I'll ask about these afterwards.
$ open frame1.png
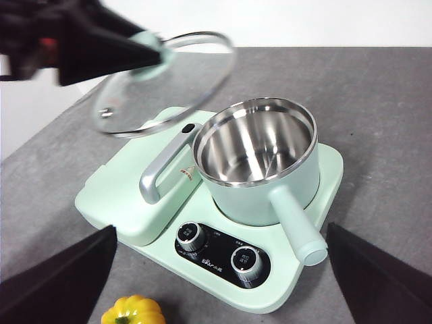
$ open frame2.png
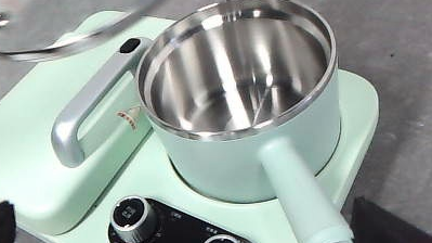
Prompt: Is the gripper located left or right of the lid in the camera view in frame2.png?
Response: Right.

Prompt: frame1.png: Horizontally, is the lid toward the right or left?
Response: Left.

